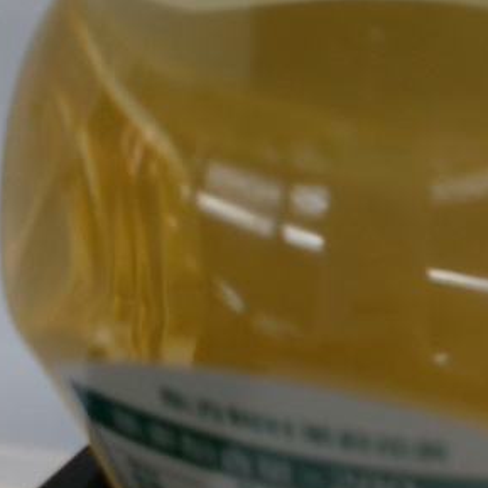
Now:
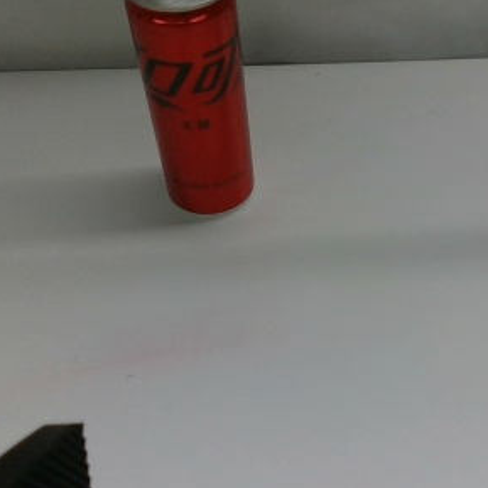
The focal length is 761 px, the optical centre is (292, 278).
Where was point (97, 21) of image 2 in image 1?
out of view
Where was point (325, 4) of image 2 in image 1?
out of view
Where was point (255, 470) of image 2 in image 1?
out of view
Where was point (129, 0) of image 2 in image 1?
out of view
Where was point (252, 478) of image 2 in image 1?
out of view
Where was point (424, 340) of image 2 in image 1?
out of view
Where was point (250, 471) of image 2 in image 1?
out of view
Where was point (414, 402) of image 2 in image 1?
out of view
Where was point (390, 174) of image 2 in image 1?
out of view
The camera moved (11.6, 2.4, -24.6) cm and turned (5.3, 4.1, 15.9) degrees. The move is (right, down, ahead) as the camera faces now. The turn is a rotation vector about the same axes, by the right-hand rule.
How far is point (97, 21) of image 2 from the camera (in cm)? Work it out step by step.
In image 1: out of view, so can't triangulate
Estimated depth ≈ 58.9 cm
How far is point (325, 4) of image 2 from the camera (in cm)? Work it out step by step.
In image 1: out of view, so can't triangulate
Estimated depth ≈ 58.9 cm
